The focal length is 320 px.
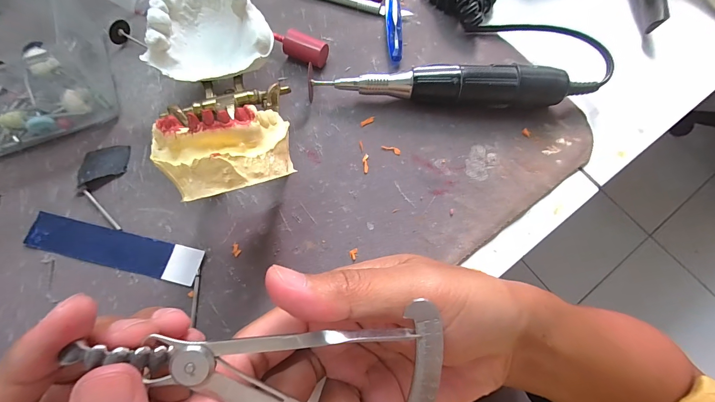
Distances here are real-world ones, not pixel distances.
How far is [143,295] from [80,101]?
132mm

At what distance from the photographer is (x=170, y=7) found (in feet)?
0.61

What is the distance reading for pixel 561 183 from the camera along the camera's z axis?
0.22 meters

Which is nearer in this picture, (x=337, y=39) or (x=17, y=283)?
(x=17, y=283)

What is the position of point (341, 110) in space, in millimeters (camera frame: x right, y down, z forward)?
(-11, -65, 230)

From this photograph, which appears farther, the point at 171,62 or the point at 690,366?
the point at 690,366

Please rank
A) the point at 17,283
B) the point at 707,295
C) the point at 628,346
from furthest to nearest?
the point at 707,295 → the point at 628,346 → the point at 17,283

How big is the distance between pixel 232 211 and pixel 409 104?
0.465 ft

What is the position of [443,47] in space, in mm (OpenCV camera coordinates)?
(69, -122, 256)

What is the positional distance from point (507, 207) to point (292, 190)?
0.454 feet

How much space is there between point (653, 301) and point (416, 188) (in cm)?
130.6

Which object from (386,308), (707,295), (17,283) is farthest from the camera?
(707,295)

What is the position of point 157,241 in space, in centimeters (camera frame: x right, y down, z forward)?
(-11.8, 2.4, 19.0)

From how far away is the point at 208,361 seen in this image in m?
0.10

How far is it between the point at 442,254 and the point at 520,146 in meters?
0.10

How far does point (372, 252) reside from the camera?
0.640 feet

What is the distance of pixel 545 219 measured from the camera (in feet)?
0.69

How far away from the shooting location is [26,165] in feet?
0.67

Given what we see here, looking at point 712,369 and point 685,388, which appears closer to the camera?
point 685,388

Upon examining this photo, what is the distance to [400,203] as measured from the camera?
20.7 centimetres

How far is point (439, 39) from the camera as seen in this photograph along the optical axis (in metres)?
0.26

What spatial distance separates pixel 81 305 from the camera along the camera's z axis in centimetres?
9.4

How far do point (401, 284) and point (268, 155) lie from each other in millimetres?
82
